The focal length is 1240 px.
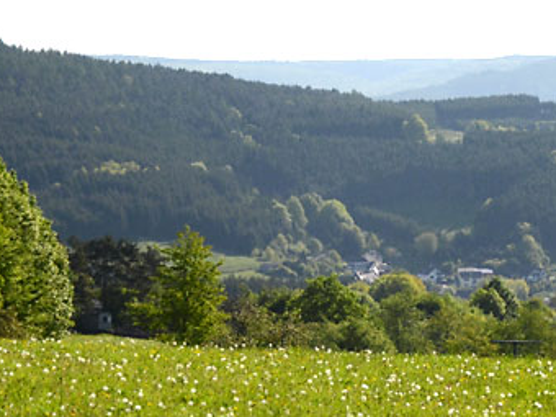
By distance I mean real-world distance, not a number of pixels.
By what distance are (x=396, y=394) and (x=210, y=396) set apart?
11.8 ft

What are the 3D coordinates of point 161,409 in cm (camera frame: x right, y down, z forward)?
(-200, 350, 2205)

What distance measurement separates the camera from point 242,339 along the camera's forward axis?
6871 centimetres

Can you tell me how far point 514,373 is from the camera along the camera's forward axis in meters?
27.0

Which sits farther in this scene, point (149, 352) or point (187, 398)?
point (149, 352)

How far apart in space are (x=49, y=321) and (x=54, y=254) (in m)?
6.48

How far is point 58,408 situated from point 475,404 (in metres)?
7.65

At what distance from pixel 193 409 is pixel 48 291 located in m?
48.5

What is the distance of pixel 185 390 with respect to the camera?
23550 mm

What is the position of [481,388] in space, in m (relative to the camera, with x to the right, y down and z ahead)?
(4.17, 3.70, 25.22)

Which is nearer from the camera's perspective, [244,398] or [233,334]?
[244,398]

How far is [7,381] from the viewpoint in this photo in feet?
76.5

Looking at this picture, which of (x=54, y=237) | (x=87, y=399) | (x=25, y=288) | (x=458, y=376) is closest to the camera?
(x=87, y=399)

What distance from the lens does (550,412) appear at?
23.0m

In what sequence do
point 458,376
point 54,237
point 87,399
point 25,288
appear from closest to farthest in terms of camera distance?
1. point 87,399
2. point 458,376
3. point 25,288
4. point 54,237

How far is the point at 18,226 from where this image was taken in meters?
68.7

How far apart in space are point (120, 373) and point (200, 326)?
4033 centimetres

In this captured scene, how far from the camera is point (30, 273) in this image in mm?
66064

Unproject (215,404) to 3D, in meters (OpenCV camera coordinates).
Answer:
(-1.10, 3.52, 22.62)

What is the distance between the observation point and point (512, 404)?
23.6m

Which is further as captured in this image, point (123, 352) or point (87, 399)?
point (123, 352)

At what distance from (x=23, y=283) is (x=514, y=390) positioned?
44854 mm

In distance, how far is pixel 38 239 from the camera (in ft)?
235
